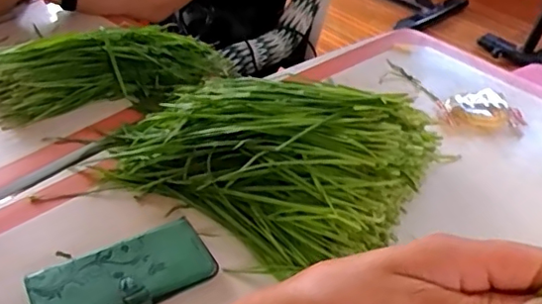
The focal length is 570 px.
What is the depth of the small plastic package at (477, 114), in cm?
75.8
